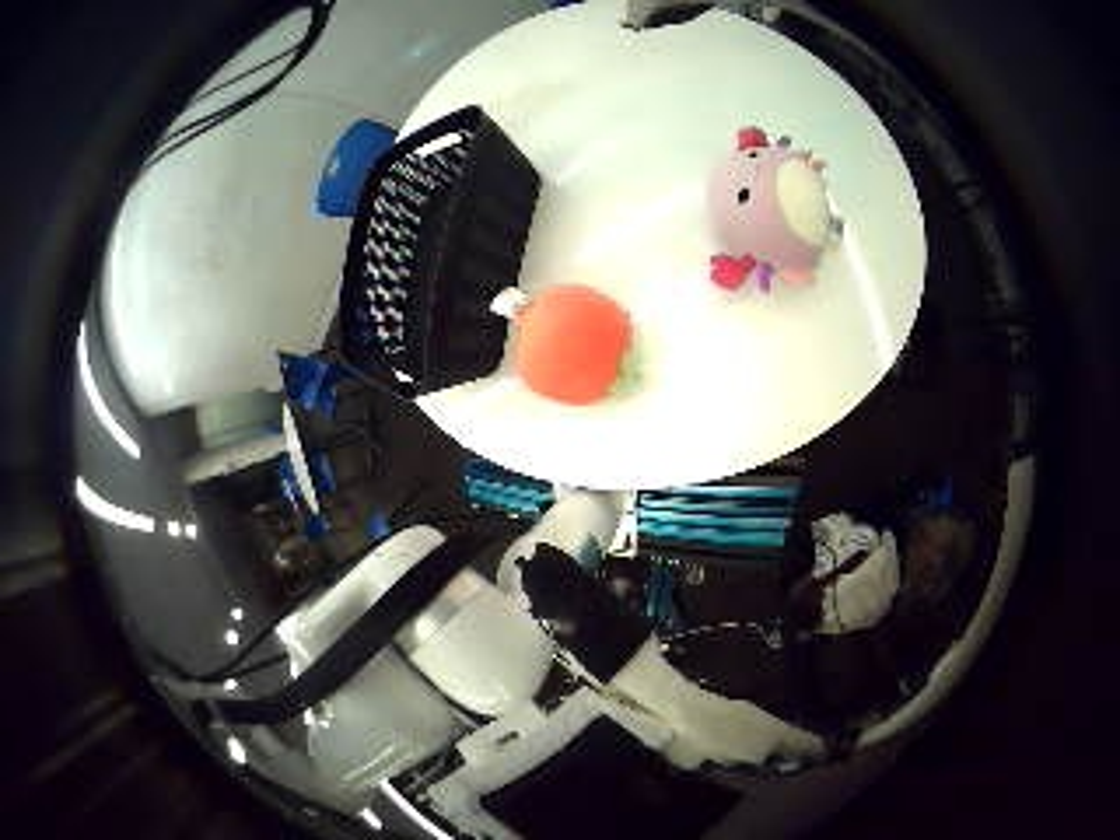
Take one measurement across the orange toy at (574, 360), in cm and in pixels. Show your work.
Actual span ≈ 10.6 cm
Edge pixels: (574, 288), (574, 404)
Apparent span = 404 - 288 = 116 px
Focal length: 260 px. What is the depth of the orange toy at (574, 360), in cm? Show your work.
Distance = focal length * actual span / apparent span = 260 * 10.6 / 116 = 23.8 cm
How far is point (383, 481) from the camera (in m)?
2.31
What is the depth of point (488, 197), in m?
0.23
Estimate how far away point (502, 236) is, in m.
0.28
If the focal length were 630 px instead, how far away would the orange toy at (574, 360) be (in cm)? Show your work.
Distance = focal length * actual span / apparent span = 630 * 10.6 / 116 = 57.6 cm
